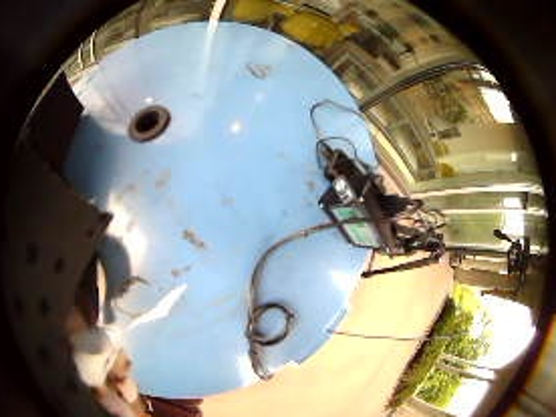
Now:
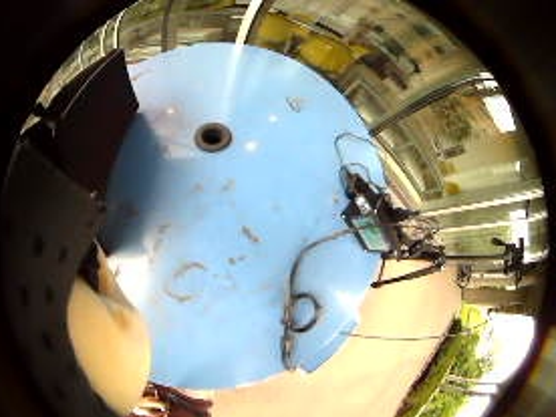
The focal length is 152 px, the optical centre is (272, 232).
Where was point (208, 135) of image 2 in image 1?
[143, 122]
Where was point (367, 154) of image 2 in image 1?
[353, 126]
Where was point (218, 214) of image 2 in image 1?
[154, 217]
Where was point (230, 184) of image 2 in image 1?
[166, 177]
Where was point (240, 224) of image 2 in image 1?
[181, 227]
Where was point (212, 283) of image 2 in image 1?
[158, 298]
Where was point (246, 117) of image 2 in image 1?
[193, 92]
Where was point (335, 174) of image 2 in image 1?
[310, 150]
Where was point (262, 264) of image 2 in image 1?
[213, 274]
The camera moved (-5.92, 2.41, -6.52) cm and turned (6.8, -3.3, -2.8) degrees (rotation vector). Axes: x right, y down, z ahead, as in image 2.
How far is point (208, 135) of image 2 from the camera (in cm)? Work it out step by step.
Same point in image 1: (143, 122)
Lens distortion: too large to triangulate
Estimated depth ~ 25.4 cm
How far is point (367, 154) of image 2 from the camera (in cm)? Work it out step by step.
Same point in image 1: (353, 126)
Lens distortion: too large to triangulate
Estimated depth ~ 39.2 cm
